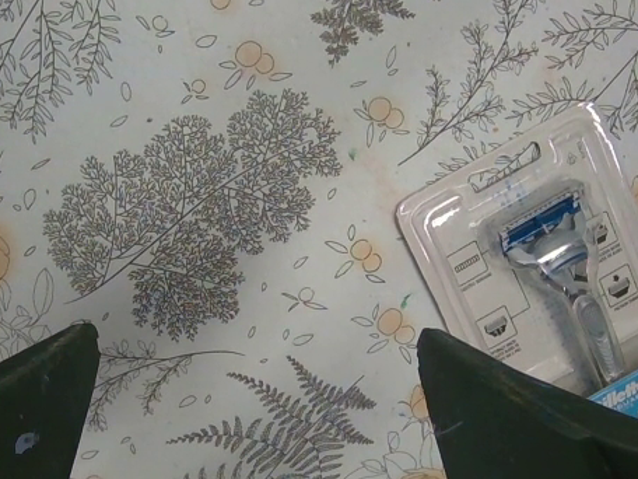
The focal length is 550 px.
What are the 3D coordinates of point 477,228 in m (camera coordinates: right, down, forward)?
(0.071, -0.004, 0.256)

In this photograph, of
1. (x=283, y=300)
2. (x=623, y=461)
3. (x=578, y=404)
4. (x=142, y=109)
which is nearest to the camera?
(x=623, y=461)

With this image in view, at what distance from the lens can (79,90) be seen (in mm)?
217

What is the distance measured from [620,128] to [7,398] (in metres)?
0.271

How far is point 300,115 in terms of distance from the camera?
236 millimetres

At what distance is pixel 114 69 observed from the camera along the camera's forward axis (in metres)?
0.219

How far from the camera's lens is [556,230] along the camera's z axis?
0.253 m

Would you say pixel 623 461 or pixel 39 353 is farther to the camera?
pixel 39 353

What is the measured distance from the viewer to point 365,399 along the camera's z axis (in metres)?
0.259

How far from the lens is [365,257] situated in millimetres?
250

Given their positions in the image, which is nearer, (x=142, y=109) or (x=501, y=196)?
(x=142, y=109)

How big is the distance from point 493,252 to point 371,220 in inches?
2.36

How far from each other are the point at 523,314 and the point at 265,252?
5.00 inches

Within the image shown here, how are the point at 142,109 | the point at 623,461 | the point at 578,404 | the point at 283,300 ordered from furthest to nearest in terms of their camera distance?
the point at 283,300 > the point at 142,109 > the point at 578,404 > the point at 623,461

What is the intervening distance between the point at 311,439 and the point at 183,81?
170 millimetres

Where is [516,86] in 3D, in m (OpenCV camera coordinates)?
(0.086, -0.066, 0.253)

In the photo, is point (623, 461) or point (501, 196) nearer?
point (623, 461)

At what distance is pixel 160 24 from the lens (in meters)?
0.220

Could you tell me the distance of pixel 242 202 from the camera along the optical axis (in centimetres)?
23.6

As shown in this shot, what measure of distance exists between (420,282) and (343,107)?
0.281 ft

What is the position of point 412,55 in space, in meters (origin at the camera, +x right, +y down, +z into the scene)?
(0.039, -0.078, 0.242)

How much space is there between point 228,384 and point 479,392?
6.14 inches

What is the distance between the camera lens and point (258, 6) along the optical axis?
22.7 cm
